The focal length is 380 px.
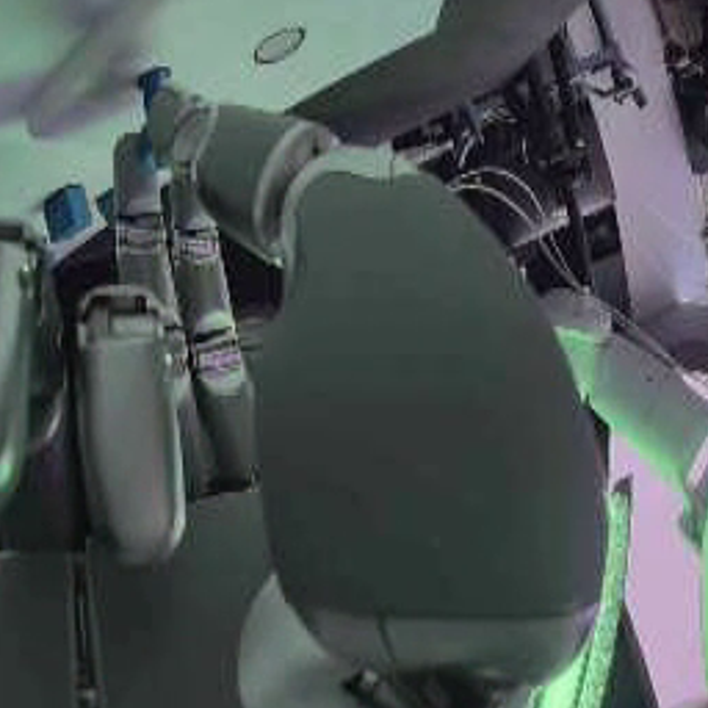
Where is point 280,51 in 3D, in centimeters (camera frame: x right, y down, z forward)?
(-2.6, -9.7, 12.7)

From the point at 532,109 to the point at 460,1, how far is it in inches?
17.81

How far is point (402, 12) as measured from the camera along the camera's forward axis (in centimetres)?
15.5

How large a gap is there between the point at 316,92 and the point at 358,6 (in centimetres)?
8.6

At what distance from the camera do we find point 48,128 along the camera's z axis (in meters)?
0.087

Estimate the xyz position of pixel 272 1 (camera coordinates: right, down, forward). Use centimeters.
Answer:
(-2.2, -8.9, 9.4)

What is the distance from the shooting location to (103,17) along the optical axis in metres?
0.062

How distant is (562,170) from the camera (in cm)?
55.2

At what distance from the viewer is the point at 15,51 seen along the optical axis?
0.170ft

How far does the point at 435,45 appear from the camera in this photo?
23.6 cm

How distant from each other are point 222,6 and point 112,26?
0.033 metres

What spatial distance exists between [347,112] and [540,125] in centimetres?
40.3

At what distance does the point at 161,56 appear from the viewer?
3.50 inches

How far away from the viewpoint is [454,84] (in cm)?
39.6

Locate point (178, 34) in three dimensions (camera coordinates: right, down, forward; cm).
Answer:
(-4.9, -7.5, 8.4)

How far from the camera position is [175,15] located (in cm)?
7.5

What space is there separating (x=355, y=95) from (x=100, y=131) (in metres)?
0.216
